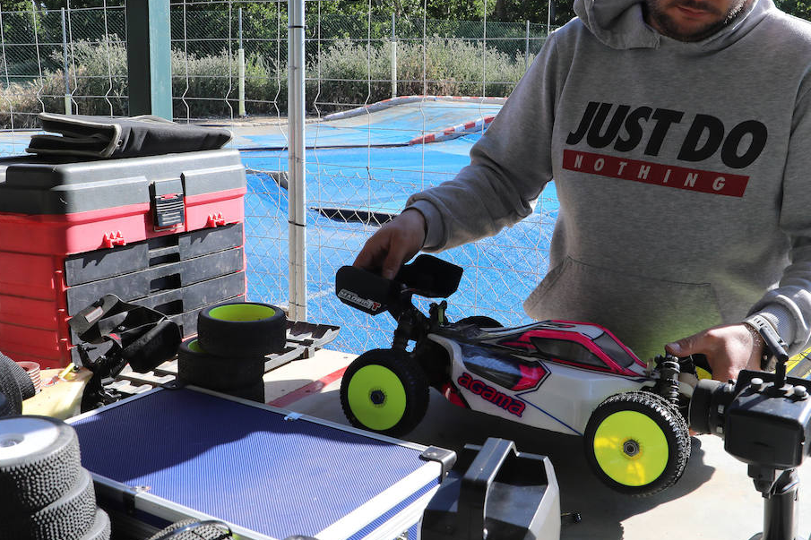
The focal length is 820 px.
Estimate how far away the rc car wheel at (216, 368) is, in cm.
106.2
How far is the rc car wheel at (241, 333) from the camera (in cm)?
102.7
